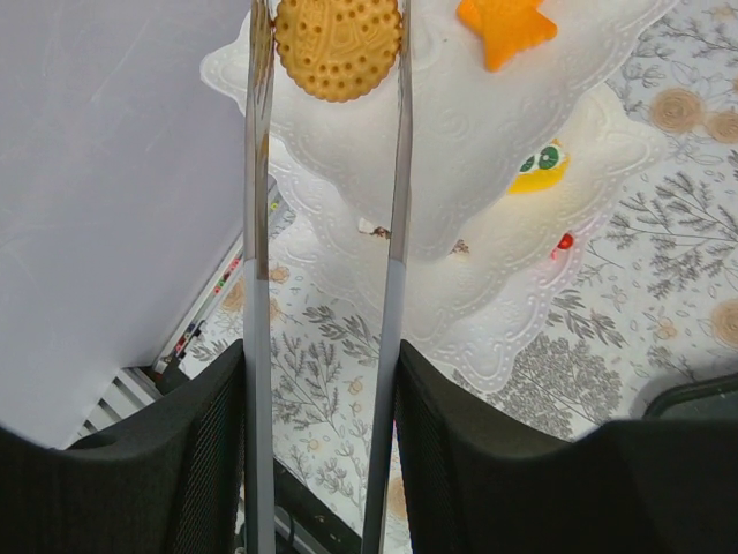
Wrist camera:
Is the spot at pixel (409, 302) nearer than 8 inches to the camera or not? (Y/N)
N.

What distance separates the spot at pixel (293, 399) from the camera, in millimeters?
Around 473 millimeters.

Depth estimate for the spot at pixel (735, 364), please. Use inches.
Around 15.8 inches.

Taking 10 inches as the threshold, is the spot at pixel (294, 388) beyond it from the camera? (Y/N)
Y.

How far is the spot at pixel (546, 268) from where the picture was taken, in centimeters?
Around 42.4 centimeters.

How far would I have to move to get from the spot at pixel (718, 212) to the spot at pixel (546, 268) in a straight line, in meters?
Around 0.142 meters.

